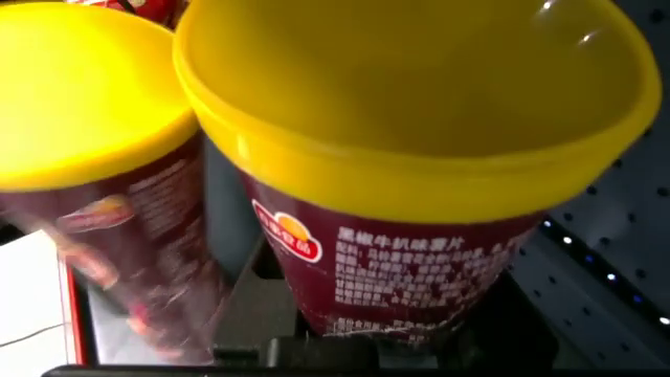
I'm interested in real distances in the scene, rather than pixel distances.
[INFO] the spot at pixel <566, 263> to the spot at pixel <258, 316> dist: 23 centimetres.
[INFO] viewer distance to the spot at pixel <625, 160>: 20 centimetres.
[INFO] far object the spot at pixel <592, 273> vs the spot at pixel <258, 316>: The spot at pixel <592, 273>.
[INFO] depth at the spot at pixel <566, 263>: 23 centimetres.
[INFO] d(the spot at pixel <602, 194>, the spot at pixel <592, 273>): 5 centimetres.
